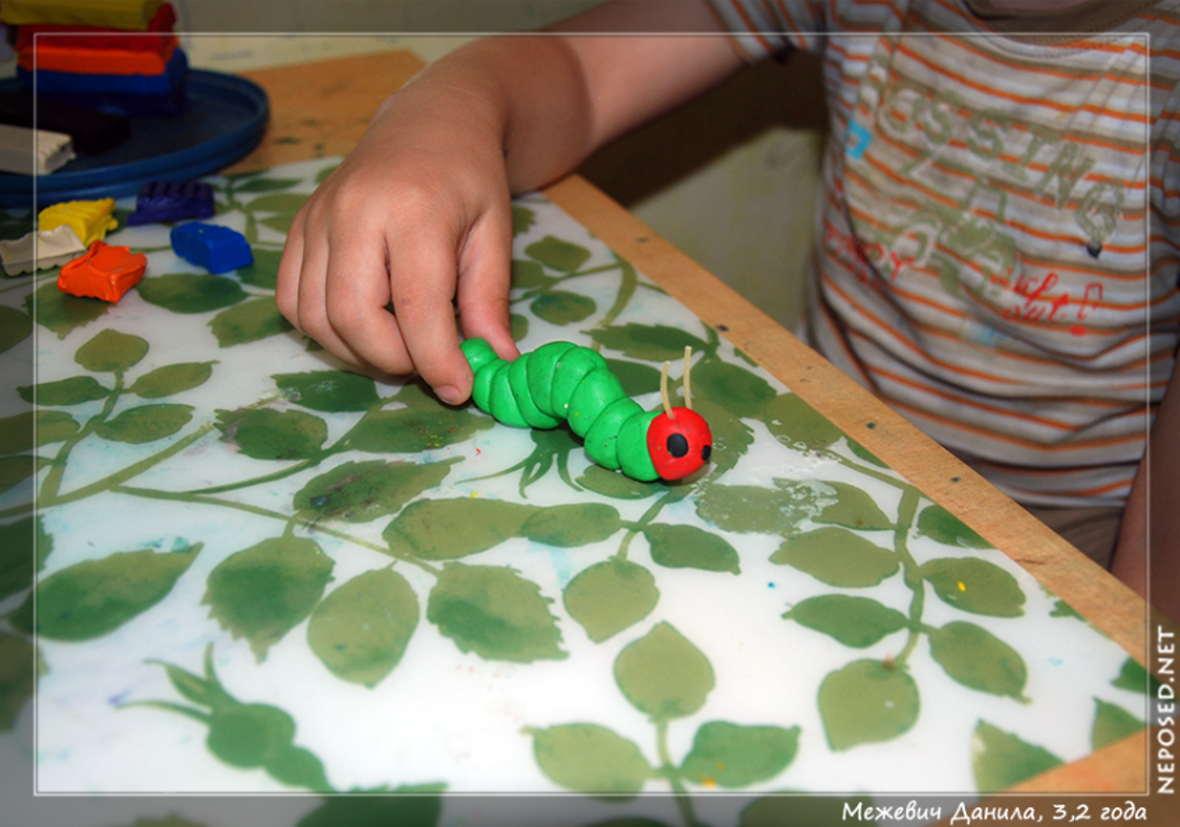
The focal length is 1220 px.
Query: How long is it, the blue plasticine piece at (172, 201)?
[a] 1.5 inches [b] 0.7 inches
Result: [a]
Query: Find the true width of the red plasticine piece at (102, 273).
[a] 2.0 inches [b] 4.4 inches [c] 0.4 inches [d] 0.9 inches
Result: [d]
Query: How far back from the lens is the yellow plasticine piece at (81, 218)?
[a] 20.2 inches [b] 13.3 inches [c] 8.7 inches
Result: [a]
